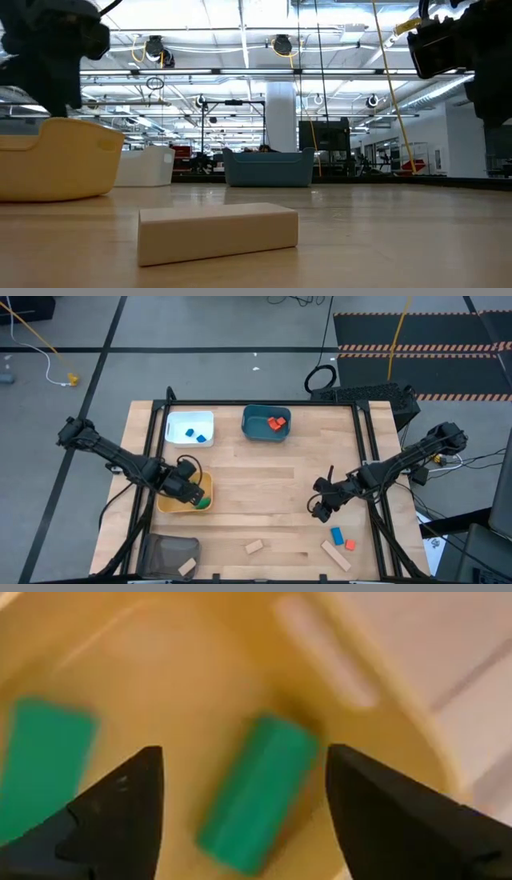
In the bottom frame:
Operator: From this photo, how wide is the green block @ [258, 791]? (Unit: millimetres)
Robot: About 30 mm.
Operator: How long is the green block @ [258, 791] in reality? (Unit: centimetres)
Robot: Around 6.4 cm, longest side.
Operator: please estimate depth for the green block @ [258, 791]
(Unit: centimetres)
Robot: It's 18.5 cm away.
